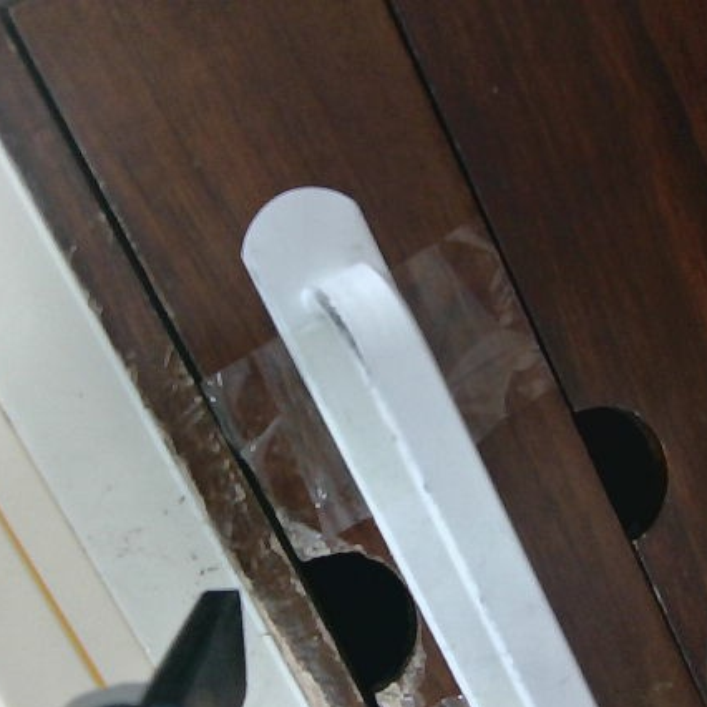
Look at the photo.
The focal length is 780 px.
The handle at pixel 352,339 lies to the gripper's left.
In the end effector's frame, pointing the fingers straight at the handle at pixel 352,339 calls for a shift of 2.5 cm left and 4.9 cm up.
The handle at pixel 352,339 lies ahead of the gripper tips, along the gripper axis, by 0.9 cm.
